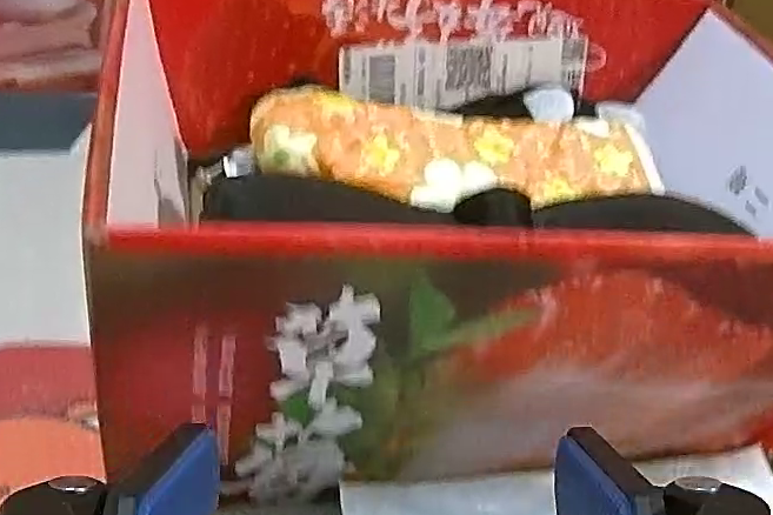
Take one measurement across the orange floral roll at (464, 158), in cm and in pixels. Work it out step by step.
True size ~ 17.2 cm
Edge pixels: (251, 134), (659, 180)
Apparent size = sqrt((659 - 251)**2 + (180 - 134)**2) = 411 px
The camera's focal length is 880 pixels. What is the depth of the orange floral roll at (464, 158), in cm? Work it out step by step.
Depth = focal length * true size / apparent size = 880 * 17.2 / 411 = 36.8 cm
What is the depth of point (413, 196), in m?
0.33
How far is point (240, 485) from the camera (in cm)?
24.8
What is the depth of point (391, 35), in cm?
40.5
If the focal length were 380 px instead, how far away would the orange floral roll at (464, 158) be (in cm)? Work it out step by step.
Depth = focal length * true size / apparent size = 380 * 17.2 / 411 = 15.9 cm
